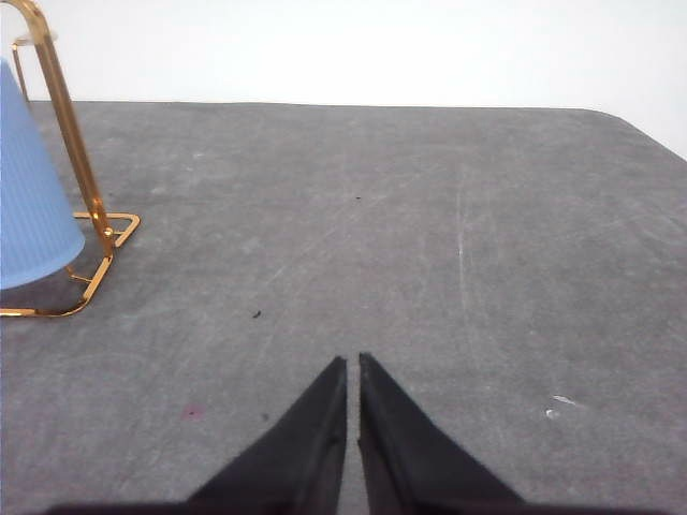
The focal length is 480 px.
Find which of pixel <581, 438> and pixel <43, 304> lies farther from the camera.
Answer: pixel <43, 304>
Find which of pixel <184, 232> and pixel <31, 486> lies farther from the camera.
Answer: pixel <184, 232>
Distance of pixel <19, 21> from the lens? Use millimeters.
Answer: 601 mm
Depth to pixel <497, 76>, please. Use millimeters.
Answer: 658 mm
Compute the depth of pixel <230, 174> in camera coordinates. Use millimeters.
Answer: 488 mm
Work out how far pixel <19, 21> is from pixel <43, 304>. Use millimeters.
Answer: 484 mm
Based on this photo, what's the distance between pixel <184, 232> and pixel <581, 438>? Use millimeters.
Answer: 312 mm
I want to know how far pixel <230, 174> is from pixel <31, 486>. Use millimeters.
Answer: 332 mm
